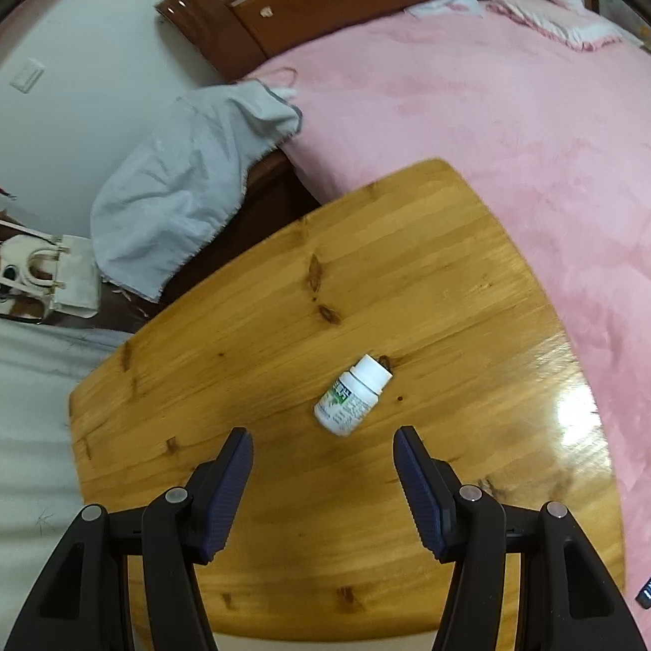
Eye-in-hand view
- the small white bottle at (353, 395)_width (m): 0.031
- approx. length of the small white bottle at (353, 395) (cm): 5.7
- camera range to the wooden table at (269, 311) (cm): 27.1
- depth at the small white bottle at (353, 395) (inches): 7.8
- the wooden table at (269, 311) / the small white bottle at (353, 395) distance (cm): 11.8
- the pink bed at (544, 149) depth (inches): 11.9
